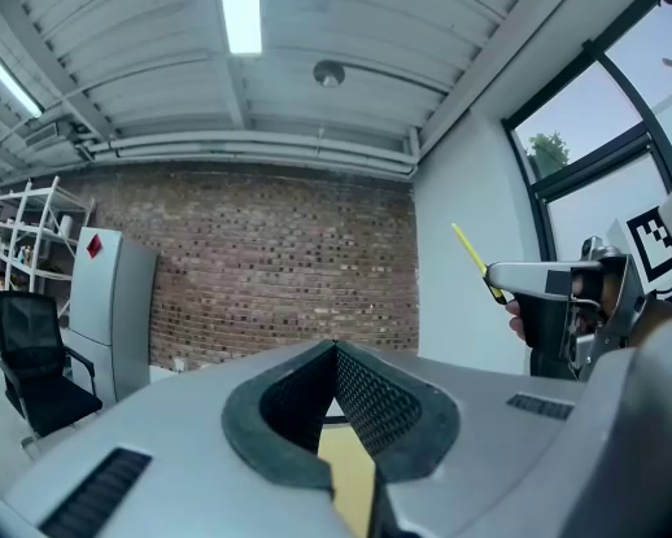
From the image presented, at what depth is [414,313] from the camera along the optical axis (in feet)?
6.285

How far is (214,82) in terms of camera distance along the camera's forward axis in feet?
3.425

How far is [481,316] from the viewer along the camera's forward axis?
3.842 ft

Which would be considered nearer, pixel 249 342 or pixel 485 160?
pixel 485 160

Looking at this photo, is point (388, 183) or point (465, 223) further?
point (388, 183)

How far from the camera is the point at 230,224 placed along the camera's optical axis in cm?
165.7

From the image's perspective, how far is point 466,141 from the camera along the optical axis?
4.001 ft

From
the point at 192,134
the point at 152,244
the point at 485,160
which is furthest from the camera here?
the point at 152,244

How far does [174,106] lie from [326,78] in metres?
1.651

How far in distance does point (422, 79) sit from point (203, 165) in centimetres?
223.3

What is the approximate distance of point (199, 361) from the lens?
1.484 meters

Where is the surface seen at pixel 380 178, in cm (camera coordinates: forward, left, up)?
(201.9, -50.9, 101.4)

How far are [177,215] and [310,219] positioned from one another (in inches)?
53.04

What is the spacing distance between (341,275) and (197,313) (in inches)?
53.46

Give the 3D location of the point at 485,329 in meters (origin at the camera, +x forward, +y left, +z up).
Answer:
(1.125, -1.001, -0.433)

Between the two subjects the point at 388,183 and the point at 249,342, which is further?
the point at 388,183

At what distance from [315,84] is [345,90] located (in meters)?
0.254

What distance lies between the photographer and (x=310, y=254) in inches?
70.21

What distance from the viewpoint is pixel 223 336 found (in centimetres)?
155.7

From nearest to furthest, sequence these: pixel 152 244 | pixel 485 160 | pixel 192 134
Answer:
pixel 485 160
pixel 192 134
pixel 152 244

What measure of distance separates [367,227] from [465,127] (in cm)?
127.7

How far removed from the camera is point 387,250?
193.2cm

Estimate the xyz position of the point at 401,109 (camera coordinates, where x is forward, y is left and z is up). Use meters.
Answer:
(1.396, -0.613, 1.443)
